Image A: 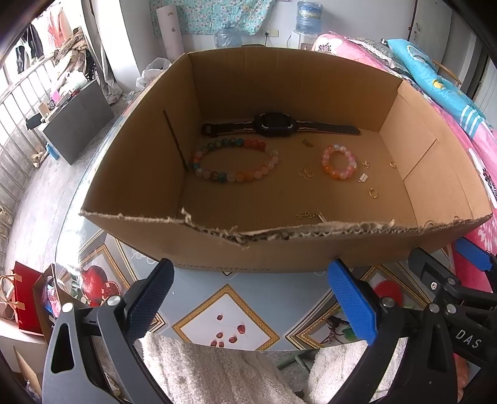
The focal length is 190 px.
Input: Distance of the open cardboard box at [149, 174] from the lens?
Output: ~0.130m
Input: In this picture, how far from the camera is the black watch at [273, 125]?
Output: ~0.231m
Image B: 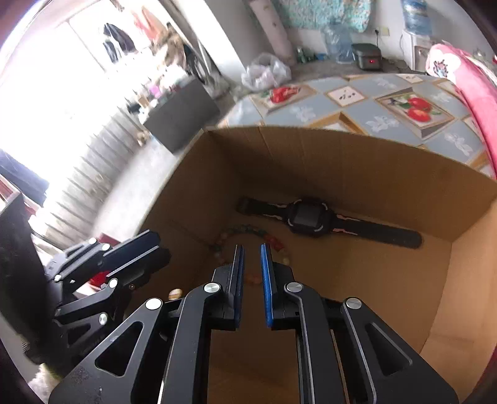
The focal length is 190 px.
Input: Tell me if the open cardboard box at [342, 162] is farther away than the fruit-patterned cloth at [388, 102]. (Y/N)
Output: N
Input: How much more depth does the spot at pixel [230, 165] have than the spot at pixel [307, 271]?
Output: ~0.037m
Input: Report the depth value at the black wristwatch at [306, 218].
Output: ~0.202m
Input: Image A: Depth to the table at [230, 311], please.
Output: ~0.145m
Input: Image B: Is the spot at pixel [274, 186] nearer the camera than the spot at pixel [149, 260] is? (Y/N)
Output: N
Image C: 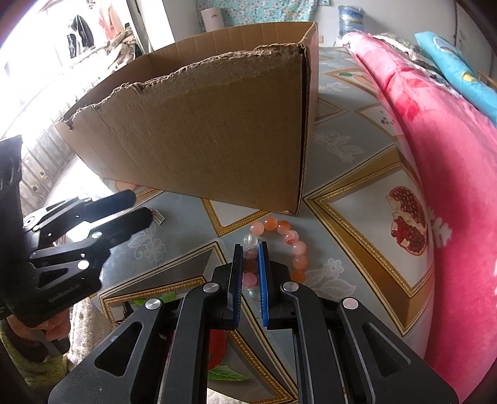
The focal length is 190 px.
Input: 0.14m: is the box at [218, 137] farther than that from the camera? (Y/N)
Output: N
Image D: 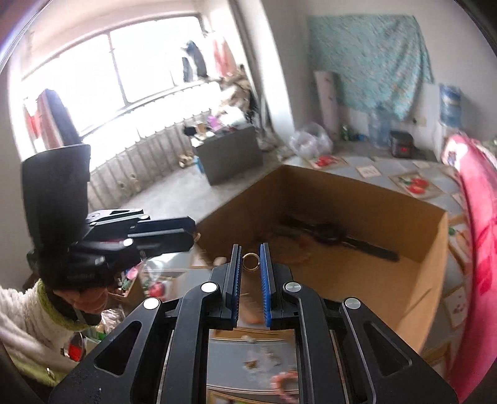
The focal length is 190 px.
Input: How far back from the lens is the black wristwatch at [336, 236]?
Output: ~0.301m
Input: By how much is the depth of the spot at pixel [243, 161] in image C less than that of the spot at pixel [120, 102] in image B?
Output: 1.520m
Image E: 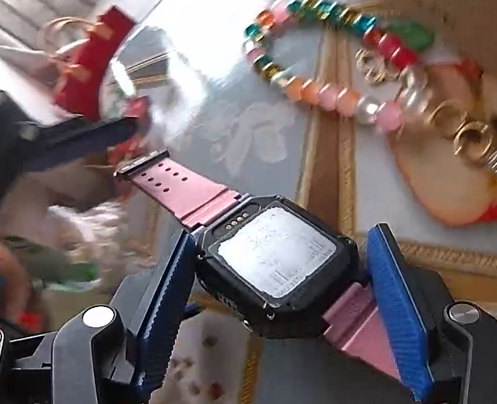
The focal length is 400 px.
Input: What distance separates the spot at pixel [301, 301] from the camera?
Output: ~0.106m
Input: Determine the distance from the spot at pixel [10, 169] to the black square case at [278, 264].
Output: ~0.118m
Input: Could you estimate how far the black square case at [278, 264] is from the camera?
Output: ~0.114m
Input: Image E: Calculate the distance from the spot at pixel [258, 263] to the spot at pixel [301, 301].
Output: ~0.018m
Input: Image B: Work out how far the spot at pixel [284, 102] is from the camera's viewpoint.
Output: ~0.353m
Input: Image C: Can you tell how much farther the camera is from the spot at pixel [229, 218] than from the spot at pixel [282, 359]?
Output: ~0.061m
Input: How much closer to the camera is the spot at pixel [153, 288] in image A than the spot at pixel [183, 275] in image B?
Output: 0.112m
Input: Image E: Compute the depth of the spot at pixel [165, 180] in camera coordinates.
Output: ~0.161m
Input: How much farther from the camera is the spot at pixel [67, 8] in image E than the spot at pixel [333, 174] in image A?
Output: 1.724m
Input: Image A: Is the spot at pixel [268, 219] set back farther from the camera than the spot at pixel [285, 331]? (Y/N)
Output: Y
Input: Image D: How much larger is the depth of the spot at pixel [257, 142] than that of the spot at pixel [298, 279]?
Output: ~1.416m
